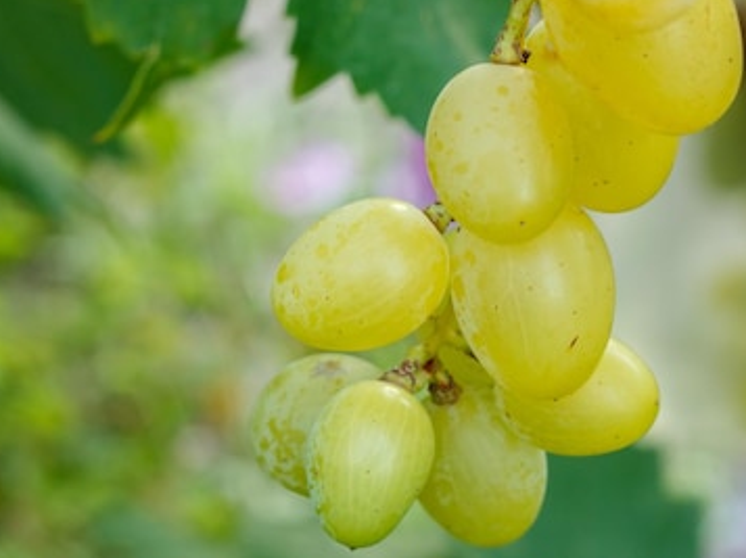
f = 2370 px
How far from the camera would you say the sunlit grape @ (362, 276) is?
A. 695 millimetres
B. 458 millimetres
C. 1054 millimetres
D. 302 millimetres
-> D
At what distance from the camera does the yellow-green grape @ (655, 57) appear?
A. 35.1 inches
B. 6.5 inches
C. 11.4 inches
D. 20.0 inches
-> C
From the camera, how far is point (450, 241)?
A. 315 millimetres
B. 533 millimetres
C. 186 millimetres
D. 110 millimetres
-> A
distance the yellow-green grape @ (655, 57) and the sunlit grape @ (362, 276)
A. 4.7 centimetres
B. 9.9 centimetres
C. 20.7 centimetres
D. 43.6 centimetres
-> A
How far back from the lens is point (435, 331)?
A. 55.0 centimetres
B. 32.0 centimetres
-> B
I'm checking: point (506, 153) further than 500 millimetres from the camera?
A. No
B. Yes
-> A
